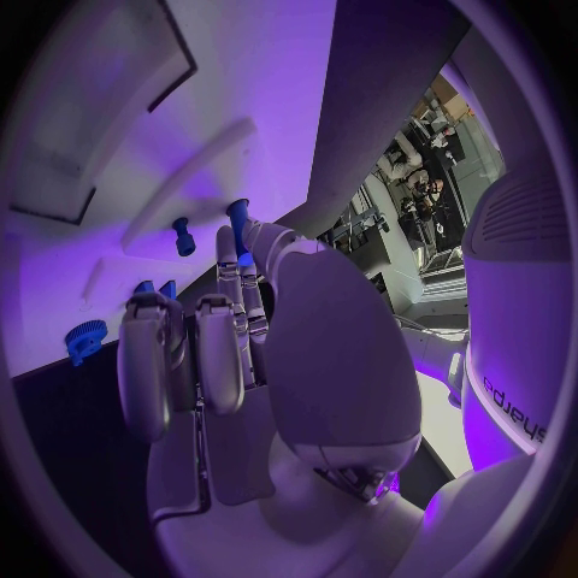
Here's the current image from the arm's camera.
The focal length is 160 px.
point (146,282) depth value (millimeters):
127
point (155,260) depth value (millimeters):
117
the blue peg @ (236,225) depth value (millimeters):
127
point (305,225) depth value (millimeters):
376
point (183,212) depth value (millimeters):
96
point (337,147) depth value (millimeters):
147
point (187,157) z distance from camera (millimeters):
66
